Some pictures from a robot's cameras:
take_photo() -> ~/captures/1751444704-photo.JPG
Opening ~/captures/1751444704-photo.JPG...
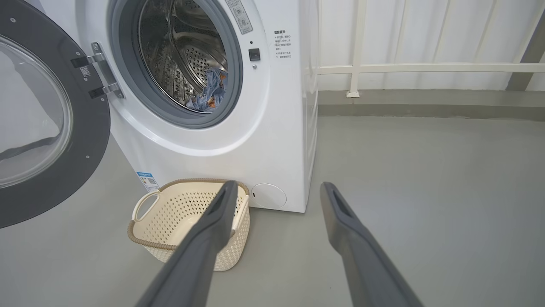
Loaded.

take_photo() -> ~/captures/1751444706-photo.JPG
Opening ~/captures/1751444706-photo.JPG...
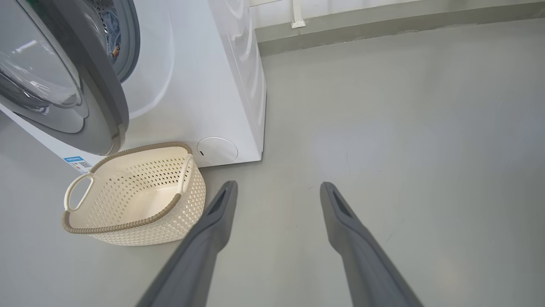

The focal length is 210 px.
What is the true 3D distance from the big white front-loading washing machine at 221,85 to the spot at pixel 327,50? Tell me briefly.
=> It's about 81.2 centimeters.
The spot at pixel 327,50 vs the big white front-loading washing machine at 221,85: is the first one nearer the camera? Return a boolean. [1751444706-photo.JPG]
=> false
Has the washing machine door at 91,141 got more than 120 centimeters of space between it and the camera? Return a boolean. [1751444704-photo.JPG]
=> false
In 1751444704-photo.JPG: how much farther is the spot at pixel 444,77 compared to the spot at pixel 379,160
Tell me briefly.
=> Approximately 29.9 centimeters.
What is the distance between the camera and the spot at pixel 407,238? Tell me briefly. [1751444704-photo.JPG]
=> The camera is 51.5 centimeters from the spot at pixel 407,238.
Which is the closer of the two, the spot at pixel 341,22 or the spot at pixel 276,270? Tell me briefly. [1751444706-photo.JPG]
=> The spot at pixel 276,270, I think.
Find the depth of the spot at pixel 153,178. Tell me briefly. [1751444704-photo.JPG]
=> The depth is 67.6 centimeters.
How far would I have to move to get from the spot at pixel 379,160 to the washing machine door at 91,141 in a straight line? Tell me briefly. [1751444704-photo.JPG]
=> Roughly 90.2 centimeters in a straight line.
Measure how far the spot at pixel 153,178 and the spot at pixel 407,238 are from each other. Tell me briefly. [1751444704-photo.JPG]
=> They're about 75.4 centimeters apart.
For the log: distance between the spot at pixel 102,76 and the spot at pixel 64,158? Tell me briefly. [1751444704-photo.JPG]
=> Just about 20.6 centimeters.
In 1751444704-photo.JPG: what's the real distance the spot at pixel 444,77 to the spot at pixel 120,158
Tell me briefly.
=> Around 173.7 centimeters.
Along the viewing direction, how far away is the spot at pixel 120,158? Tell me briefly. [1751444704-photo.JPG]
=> Depth: 100.4 centimeters.
